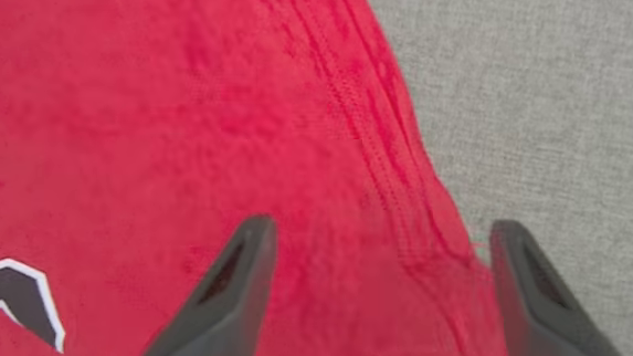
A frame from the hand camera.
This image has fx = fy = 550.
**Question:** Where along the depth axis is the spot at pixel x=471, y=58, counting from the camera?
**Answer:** Around 19.6 centimetres.

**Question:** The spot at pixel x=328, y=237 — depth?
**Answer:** Around 20.7 centimetres.

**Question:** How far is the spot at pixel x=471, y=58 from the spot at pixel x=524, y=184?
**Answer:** Around 5.0 centimetres.

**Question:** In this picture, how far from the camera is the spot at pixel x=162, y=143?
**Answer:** Around 21.9 centimetres.

